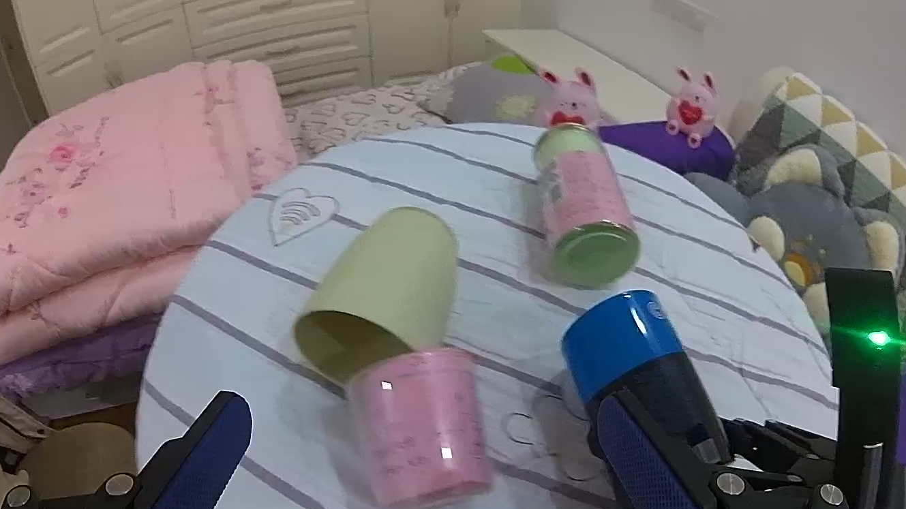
<question>How far from the camera would you say the pink-and-green can located at (581, 214) is?</question>
<answer>26.5 cm</answer>
<question>Estimate depth: the pale green cup located at (384, 296).</question>
<answer>20.6 cm</answer>
<question>Does the pink cup located at (425, 433) measure less than 10 cm from side to side?</question>
<answer>yes</answer>
<question>From where this photo was taken, how far away is the pink cup located at (425, 433)?</question>
<answer>17.2 cm</answer>
<question>How far is it from the pink-and-green can located at (581, 214) over to the folded pink quilt located at (111, 208)?</question>
<answer>77.4 cm</answer>
<question>how far apart the pale green cup located at (384, 296) and the pink cup located at (425, 433)</question>
<answer>6.9 cm</answer>
